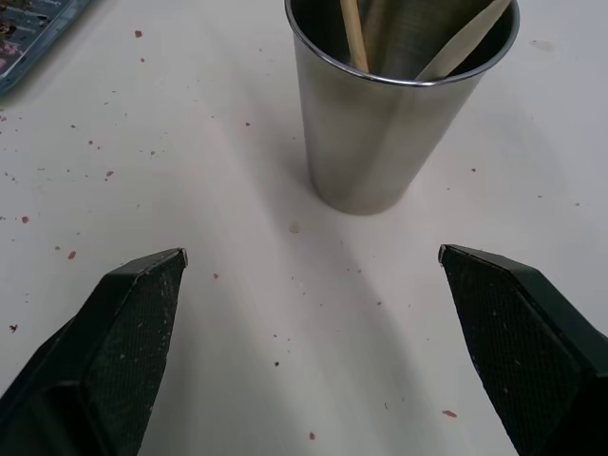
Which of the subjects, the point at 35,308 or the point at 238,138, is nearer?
the point at 35,308

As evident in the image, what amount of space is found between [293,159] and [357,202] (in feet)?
0.157

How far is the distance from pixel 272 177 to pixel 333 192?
39 millimetres

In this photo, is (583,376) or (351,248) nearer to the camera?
(583,376)

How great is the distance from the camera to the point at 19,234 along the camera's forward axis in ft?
0.585

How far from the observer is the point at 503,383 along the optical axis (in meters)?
0.074

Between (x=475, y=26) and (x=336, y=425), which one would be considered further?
(x=336, y=425)

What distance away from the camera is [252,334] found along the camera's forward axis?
0.158 m

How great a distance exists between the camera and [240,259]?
173mm

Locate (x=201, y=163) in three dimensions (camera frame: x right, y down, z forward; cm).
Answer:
(-5.0, -3.4, 19.7)

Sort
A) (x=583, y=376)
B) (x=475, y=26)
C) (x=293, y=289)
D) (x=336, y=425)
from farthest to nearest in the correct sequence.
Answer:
(x=293, y=289) > (x=336, y=425) > (x=475, y=26) > (x=583, y=376)

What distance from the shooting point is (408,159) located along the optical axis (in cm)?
14.0

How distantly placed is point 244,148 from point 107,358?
6.07 inches

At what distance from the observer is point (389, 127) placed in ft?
0.396

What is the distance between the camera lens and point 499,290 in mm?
76

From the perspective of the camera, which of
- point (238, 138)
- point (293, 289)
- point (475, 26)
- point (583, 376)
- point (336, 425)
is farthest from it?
point (238, 138)

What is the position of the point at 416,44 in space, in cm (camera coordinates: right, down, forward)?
(4.6, -7.1, 14.4)

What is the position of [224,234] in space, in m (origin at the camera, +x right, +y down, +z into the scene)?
(-0.034, 0.003, 0.179)

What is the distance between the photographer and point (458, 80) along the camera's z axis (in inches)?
4.11

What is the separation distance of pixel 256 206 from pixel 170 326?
100 millimetres

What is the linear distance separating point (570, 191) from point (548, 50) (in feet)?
0.315

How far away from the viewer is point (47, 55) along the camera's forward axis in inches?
9.03

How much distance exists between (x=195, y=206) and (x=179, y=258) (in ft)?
0.297
